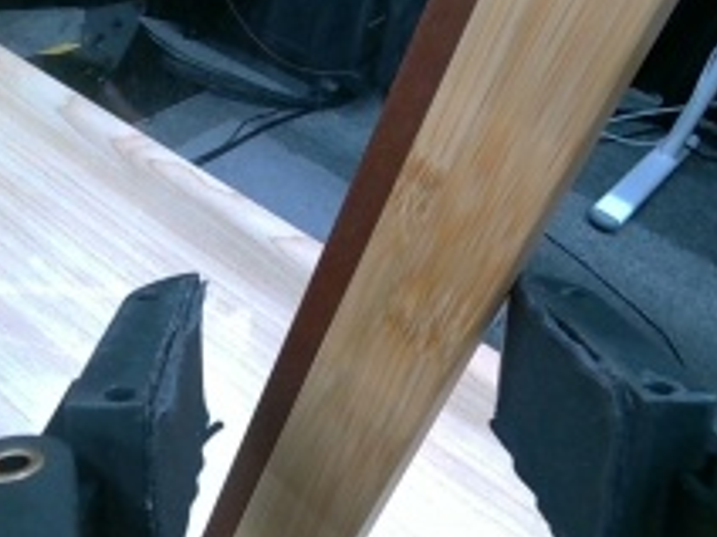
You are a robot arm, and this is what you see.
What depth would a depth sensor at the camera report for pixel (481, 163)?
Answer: 8.4 cm.
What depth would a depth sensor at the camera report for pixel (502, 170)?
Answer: 8.3 cm.
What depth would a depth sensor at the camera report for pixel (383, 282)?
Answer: 9.0 cm.
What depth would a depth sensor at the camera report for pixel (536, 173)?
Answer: 8.2 cm.
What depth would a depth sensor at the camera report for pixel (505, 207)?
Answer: 8.4 cm.
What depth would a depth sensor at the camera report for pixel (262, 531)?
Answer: 10.8 cm.
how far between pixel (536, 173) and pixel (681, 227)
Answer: 171.7 cm.
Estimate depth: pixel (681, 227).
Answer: 166.0 cm.
